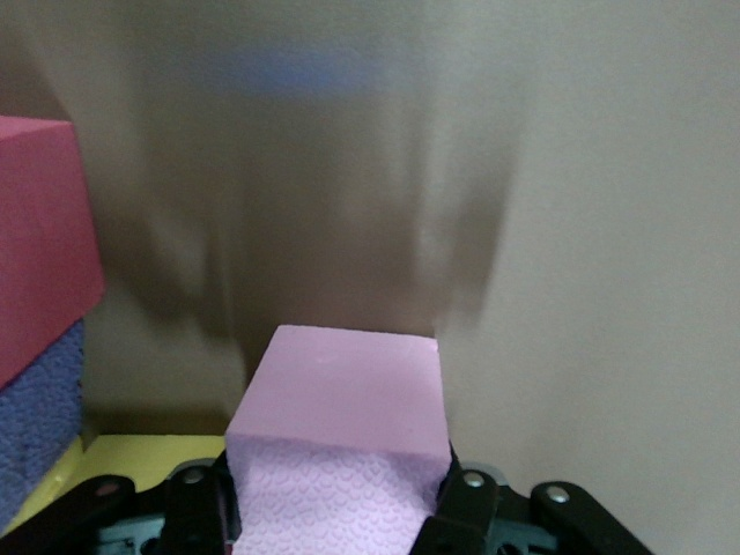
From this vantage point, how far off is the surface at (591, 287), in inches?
It's about 6.5 in away.

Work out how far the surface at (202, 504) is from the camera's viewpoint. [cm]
Close to 9.8 cm.

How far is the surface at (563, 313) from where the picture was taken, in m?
0.169 m.

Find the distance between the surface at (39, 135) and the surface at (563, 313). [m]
Around 0.179 m.

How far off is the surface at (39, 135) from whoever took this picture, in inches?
That's 4.9 in.

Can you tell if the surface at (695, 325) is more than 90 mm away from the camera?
yes

